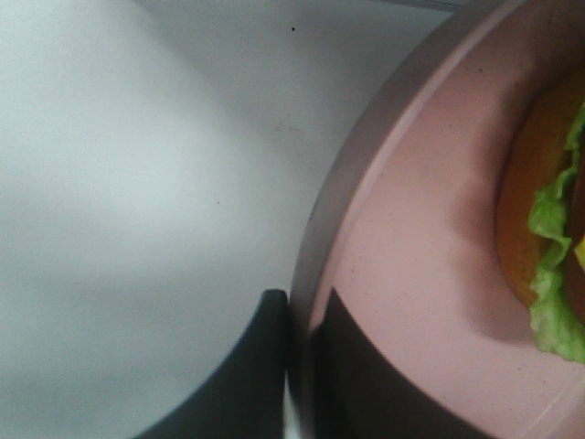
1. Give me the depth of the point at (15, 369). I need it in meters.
0.180m
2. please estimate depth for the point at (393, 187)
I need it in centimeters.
12.3cm
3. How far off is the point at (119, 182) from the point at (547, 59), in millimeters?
155mm
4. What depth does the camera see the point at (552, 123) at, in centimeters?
13.1cm
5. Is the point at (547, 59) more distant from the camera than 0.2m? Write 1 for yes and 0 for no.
0
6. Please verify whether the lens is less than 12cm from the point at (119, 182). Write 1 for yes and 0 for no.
0
